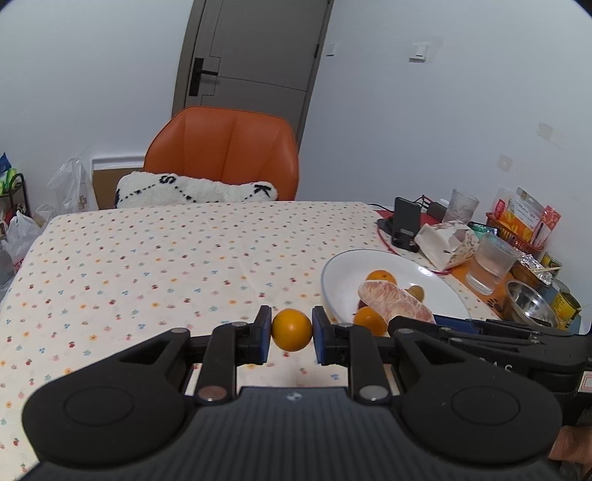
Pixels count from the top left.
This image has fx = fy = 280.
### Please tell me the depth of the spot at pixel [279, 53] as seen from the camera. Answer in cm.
143.7 centimeters or so.

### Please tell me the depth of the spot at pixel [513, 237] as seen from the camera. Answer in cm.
62.6 centimeters or so.

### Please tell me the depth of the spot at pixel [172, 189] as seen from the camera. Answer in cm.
69.7 centimeters or so.

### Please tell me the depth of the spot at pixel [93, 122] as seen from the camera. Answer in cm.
116.0 centimeters or so.

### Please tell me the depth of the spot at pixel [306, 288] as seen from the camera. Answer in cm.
35.6 centimeters or so.

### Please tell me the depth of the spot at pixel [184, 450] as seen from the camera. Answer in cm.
3.9 centimeters or so.

